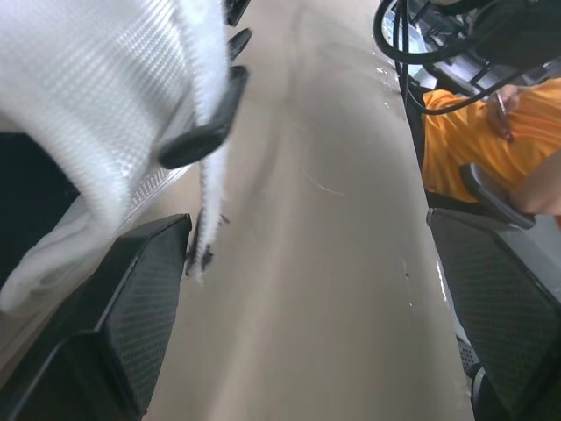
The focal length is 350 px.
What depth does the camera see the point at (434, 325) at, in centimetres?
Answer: 16.4 cm
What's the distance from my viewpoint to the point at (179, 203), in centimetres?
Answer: 13.8 cm
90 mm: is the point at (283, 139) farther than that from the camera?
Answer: Yes
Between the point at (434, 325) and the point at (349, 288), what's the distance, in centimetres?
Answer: 4.7 cm
